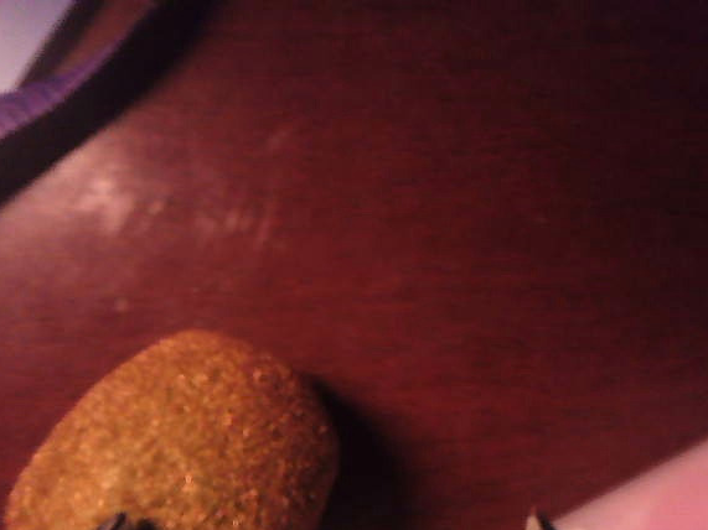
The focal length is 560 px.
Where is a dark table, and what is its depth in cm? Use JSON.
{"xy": [473, 247], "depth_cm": 17.3}
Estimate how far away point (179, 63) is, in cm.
16.4
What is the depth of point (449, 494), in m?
0.17
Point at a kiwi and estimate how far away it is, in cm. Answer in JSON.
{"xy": [179, 460], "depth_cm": 10.8}
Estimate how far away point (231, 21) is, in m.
0.17
